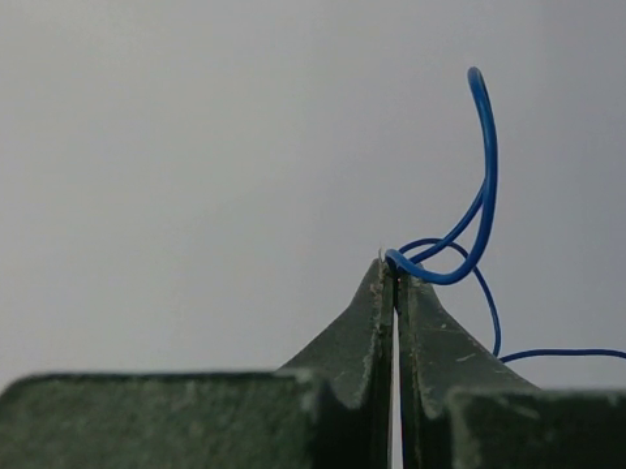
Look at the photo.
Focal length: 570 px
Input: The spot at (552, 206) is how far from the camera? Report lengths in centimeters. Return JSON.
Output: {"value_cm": 48.0}
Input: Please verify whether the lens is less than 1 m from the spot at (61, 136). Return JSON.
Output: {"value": true}
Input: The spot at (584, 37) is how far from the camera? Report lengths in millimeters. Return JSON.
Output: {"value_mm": 455}
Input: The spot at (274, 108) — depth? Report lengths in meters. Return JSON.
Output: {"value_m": 0.496}
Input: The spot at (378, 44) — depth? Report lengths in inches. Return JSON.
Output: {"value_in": 18.8}
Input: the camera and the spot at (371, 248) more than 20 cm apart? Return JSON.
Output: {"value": true}
